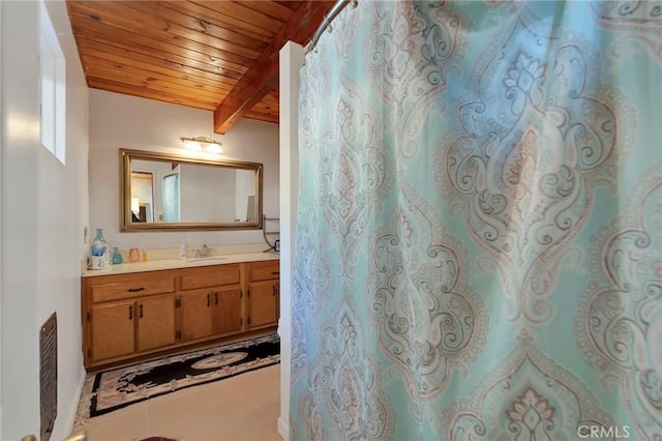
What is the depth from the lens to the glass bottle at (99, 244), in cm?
245.9
